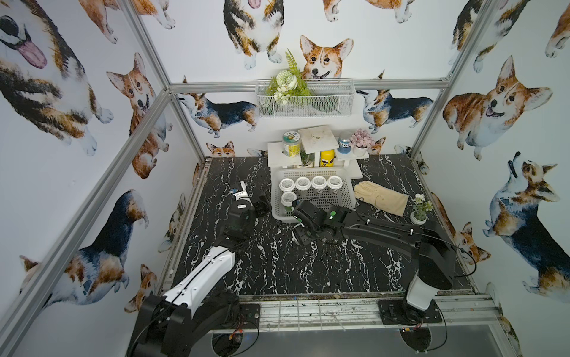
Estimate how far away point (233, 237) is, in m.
0.633
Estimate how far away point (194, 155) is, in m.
1.215
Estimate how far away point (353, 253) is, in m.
0.895
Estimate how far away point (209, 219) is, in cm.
99.8
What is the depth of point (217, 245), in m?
0.591
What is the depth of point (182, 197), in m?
1.064
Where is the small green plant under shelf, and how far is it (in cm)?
(306, 159), 112.4 cm
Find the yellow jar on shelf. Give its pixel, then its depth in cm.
(327, 158), 109.9 cm
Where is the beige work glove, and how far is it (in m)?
(375, 193), 1.077 m
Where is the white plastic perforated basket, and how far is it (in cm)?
(346, 197), 98.7 cm
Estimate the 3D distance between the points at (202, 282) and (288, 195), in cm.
54.6
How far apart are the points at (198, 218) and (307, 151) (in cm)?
57.7
